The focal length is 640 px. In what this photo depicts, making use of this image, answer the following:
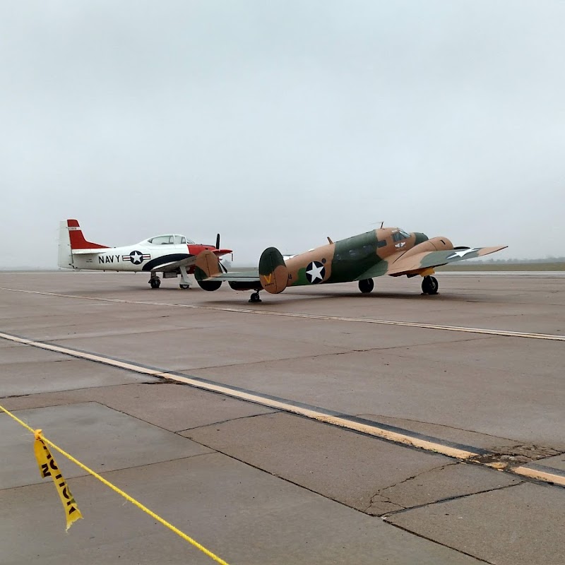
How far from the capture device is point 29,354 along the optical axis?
37.6 feet

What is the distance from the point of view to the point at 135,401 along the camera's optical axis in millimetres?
7426

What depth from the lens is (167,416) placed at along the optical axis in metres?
6.66

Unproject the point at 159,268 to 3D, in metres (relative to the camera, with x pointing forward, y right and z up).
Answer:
(32.59, -6.23, 0.73)

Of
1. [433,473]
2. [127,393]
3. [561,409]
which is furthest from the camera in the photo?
[127,393]

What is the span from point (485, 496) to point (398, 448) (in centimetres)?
122

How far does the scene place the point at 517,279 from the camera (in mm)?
37375

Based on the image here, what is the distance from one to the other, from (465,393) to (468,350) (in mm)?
3294

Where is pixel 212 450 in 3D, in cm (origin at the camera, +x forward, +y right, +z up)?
(545, -59, -142)

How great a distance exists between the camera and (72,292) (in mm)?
32844

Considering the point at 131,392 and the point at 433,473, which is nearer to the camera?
the point at 433,473

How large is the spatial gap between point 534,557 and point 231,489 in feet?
6.61

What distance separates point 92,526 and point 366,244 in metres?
20.8

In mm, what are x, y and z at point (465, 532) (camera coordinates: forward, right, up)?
(3744, 1060, -1449)

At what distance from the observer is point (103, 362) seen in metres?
10.3

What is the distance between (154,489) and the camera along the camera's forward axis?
454 cm

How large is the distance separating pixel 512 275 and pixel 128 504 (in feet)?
138

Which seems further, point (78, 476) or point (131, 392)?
point (131, 392)

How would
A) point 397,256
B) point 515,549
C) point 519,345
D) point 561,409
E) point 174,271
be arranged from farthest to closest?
point 174,271 > point 397,256 > point 519,345 > point 561,409 > point 515,549

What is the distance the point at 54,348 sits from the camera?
1216cm

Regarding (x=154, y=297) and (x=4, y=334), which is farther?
(x=154, y=297)

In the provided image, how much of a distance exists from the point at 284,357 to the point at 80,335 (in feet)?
19.4

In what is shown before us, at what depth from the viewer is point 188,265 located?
3222cm
